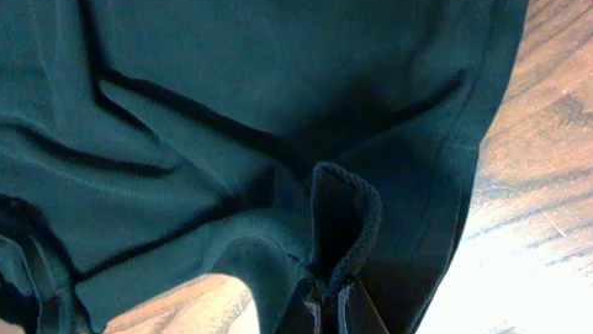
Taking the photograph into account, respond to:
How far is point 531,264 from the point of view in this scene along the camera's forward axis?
0.249 metres

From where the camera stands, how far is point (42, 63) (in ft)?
1.134

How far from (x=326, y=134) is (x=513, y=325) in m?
0.181

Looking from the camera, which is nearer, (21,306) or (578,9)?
(578,9)

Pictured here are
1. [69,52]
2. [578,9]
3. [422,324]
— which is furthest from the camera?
[69,52]

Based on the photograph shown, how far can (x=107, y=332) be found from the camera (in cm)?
36.0

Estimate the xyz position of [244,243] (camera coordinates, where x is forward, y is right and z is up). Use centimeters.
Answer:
(29.7, -3.7, -5.6)

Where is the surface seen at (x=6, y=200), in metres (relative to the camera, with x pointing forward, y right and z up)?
(0.373, -0.255, -0.029)

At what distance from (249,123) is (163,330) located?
19.0 cm

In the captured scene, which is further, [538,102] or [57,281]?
[57,281]

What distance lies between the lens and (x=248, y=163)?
295 millimetres

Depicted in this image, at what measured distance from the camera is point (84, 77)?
330 mm

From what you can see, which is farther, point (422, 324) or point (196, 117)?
point (196, 117)

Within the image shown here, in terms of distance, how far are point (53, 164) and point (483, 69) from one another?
0.344 m

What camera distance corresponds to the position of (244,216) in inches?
11.71

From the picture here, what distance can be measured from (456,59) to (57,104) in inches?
12.29

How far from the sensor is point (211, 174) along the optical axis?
1.006ft

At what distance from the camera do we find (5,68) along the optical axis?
359mm

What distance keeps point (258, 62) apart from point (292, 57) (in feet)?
0.087

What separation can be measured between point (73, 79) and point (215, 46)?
0.123 m

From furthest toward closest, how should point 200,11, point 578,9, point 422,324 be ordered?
point 200,11 > point 422,324 > point 578,9

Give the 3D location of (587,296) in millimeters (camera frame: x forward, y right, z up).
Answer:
(241, 186, -83)

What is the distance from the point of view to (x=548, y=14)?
0.233m
